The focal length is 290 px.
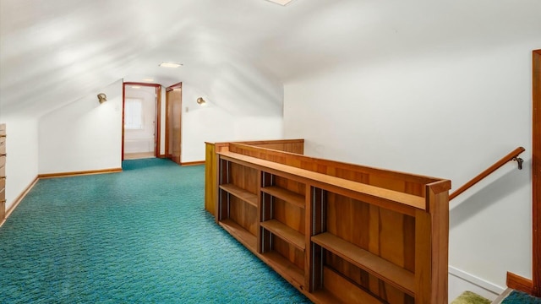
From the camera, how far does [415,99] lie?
2.74 metres

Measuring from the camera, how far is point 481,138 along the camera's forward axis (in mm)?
2252

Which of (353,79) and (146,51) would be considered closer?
(353,79)

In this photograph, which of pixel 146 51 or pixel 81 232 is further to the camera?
pixel 146 51

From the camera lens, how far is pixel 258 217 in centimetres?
250

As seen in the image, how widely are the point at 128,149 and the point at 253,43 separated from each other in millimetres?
7055

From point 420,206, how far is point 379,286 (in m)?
0.64

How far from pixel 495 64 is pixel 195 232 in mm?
2998

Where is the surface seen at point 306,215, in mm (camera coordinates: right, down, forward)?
(243, 431, 1927)

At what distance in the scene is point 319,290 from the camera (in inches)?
76.1

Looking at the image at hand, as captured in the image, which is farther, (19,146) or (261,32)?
(19,146)

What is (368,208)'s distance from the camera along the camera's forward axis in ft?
5.64

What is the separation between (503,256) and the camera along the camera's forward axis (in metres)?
2.13

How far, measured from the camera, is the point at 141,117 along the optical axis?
9.44 metres

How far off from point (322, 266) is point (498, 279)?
4.61ft

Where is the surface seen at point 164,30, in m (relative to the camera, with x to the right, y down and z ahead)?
(-1.21, -1.38, 3.26)

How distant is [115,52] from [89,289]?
263 cm

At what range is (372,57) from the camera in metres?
2.96

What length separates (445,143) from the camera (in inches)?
98.5

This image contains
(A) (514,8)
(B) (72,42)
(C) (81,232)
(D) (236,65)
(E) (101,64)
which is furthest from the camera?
(D) (236,65)

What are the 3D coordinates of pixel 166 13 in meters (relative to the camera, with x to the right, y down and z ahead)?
(-1.00, -1.33, 2.74)

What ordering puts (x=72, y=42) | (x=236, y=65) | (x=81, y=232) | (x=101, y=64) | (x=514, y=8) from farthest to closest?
(x=236, y=65), (x=101, y=64), (x=81, y=232), (x=72, y=42), (x=514, y=8)

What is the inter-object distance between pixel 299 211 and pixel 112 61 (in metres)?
3.20
